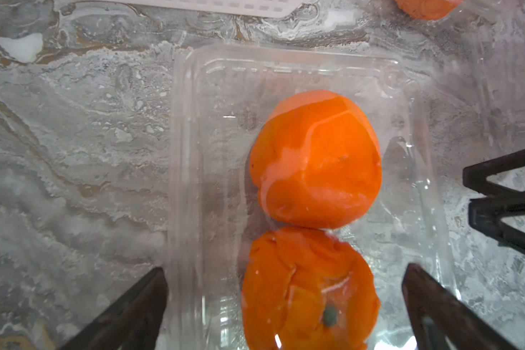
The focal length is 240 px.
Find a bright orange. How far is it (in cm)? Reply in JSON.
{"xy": [308, 302], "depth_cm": 10.2}
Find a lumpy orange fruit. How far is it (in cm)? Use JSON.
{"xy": [423, 5], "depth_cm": 21.5}
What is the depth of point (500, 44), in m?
0.278
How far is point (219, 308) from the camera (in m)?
0.147
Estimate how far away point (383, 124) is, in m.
0.209
